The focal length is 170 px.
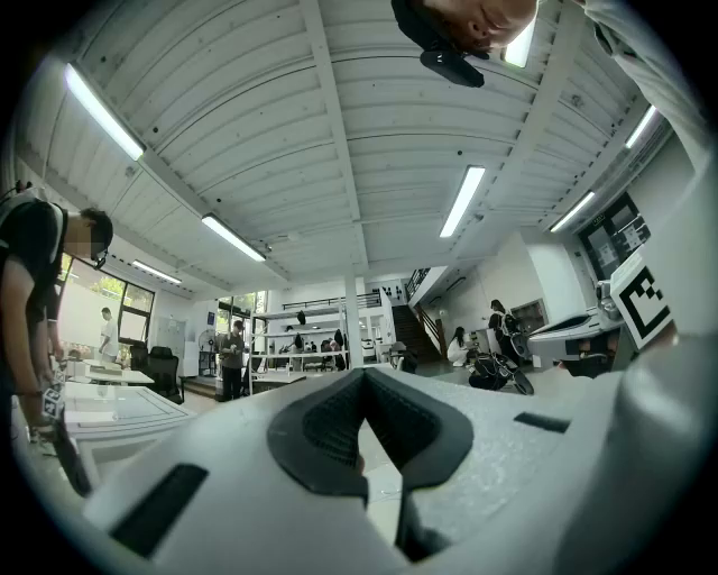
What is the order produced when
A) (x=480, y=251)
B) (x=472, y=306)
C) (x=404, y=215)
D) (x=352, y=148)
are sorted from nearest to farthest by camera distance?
(x=352, y=148)
(x=404, y=215)
(x=480, y=251)
(x=472, y=306)

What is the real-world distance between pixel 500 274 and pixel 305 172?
491.9cm

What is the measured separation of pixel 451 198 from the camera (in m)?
2.208

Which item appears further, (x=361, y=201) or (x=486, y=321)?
(x=486, y=321)

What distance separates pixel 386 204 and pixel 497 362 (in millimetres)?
2867

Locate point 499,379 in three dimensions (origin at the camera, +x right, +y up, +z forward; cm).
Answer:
(201.9, -134.2, 188.7)

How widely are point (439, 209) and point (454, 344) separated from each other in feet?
10.030

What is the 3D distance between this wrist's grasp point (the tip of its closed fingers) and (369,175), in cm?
220.9

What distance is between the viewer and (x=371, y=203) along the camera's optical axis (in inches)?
89.71

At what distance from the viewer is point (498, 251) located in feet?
12.256

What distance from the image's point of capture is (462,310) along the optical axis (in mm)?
5383

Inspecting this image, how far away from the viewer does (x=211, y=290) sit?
13.268ft

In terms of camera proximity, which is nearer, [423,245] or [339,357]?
[339,357]

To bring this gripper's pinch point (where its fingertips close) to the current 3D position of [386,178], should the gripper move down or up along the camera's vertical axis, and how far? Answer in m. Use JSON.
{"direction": "up", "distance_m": 1.400}

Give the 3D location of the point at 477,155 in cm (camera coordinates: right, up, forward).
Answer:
(140.0, 158.8, 150.2)

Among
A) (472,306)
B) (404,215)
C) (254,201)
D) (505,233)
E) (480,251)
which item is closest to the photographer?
(254,201)

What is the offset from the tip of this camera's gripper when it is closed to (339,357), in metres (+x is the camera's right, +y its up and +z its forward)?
(-0.394, -1.203, 2.767)

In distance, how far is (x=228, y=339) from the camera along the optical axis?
2.747 m

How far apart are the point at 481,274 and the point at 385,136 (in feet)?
15.539

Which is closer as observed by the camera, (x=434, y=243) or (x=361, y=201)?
(x=361, y=201)

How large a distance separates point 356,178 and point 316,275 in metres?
2.573

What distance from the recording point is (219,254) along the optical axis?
2802 millimetres

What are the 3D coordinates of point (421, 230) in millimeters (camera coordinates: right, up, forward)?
(1116, 1046, 2973)

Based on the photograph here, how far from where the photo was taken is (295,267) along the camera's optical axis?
384.8 cm

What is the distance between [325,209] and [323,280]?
2046 mm

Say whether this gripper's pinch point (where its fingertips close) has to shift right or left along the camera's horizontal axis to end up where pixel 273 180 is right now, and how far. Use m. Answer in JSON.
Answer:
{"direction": "left", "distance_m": 1.043}

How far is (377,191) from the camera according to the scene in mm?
2073
